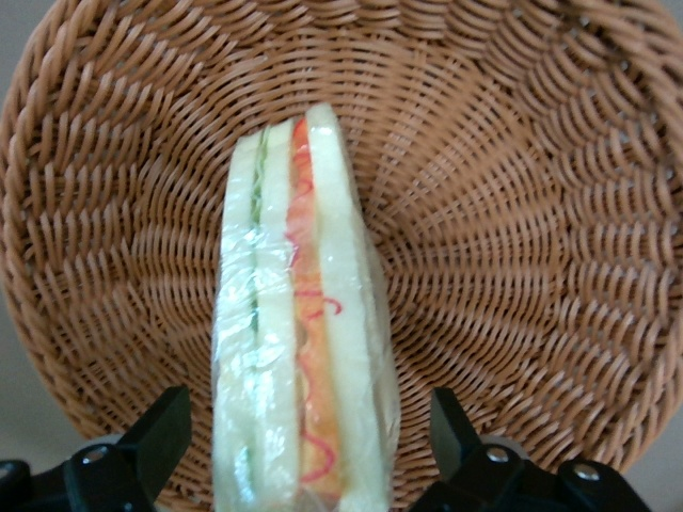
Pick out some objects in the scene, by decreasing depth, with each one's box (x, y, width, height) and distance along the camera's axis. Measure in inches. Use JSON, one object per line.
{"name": "brown wicker basket", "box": [0, 0, 683, 511], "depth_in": 7.3}
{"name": "wrapped sandwich", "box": [212, 105, 187, 407], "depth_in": 4.5}

